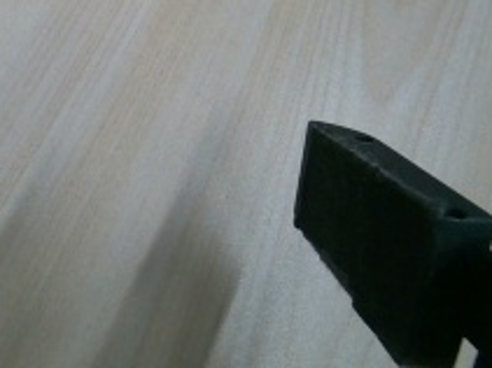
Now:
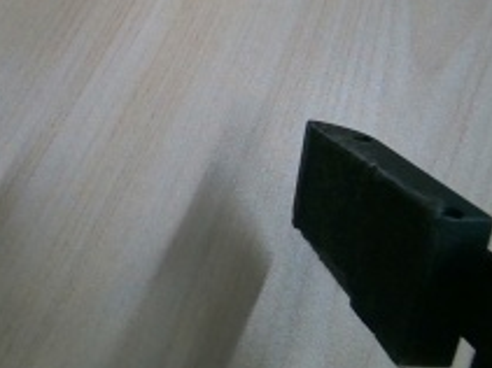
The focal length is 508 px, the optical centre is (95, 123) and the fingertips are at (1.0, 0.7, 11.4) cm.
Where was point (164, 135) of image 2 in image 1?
[129, 165]
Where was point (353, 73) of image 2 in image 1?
[309, 103]
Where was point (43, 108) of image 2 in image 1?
[15, 140]
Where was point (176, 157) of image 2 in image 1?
[142, 184]
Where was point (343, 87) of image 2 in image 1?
[300, 116]
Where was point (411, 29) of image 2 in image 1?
[363, 61]
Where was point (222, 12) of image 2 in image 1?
[185, 47]
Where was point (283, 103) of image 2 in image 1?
[242, 133]
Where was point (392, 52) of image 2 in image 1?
[346, 83]
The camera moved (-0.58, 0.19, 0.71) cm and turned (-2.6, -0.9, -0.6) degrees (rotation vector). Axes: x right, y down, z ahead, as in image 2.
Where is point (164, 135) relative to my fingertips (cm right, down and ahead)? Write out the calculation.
Match in image 1: (129, 165)
Lens distortion: small
Corrected for the turn = (129, 165) rotated by (2.6, 0.9, 0.6) degrees = (137, 142)
Parallax in x = 137 - 164 = -27 px
Pixels from centre = 137 - 95 = 42 px
Depth = (focal length * move right - pixels from centre * move ahead) / parallax = (508 * (-0.58) - 42 * 0.71) / (-27) = (-294.64 - 29.82) / (-27) = -324.46 / (-27) = 12.0 cm
Right of the camera = (x - centre x) * depth / focal length = (164 - 95) * 12.0 / 508 = 1.6 cm
Down from the camera = (y - centre y) * depth / focal length = (135 - 123) * 12.0 / 508 = 0.3 cm
Offset = (right, down, depth) - fingertips = (1.6, 0.3, 12.0) - (1.0, 0.7, 11.4) = (0.6, -0.4, 0.6) cm
Between the fingers? maybe
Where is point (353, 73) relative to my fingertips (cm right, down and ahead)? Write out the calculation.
Match in image 1: (309, 103)
Lens distortion: small
Corrected for the turn = (309, 103) rotated by (2.6, 0.9, 0.6) degrees = (319, 82)
Parallax in x = 319 - 353 = -34 px
Pixels from centre = 319 - 95 = 224 px
Depth = (focal length * move right - pixels from centre * move ahead) / parallax = (508 * (-0.58) - 224 * 0.71) / (-34) = (-294.64 - 159.04) / (-34) = -453.68 / (-34) = 13.3 cm
Right of the camera = (x - centre x) * depth / focal length = (353 - 95) * 13.3 / 508 = 6.8 cm
Down from the camera = (y - centre y) * depth / focal length = (73 - 123) * 13.3 / 508 = -1.3 cm
Offset = (right, down, depth) - fingertips = (6.8, -1.3, 13.3) - (1.0, 0.7, 11.4) = (5.8, -2.0, 1.9) cm
Between the fingers? no
